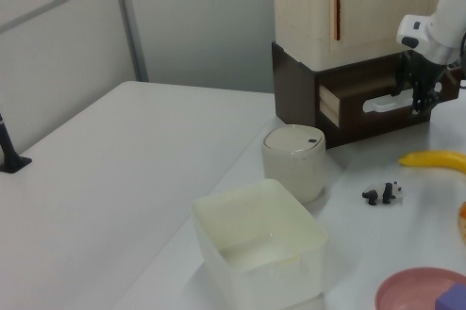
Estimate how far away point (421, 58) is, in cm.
114.9
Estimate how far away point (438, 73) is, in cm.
116.6
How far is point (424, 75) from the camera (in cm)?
117.0
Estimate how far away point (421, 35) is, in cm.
110.7
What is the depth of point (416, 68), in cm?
117.1
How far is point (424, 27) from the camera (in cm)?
111.4
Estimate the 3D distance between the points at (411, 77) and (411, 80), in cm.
0.6
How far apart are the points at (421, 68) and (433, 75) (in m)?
0.030
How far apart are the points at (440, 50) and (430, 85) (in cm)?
10.5
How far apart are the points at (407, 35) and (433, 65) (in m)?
0.084
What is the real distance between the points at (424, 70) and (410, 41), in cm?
7.1
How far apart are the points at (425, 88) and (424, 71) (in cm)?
5.1
